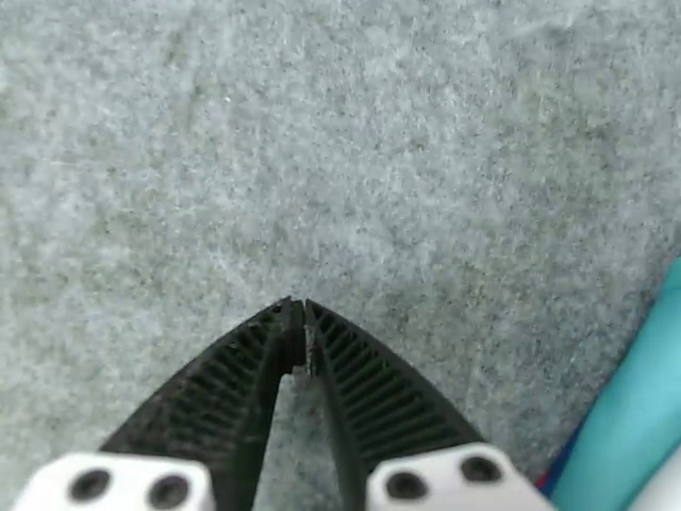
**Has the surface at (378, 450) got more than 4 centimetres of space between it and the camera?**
Yes.

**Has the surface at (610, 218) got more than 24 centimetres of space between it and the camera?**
No.

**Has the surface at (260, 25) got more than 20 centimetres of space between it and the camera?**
No.

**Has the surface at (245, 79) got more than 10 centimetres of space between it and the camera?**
Yes.

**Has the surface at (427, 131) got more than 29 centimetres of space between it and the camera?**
No.

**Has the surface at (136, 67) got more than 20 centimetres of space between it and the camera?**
No.

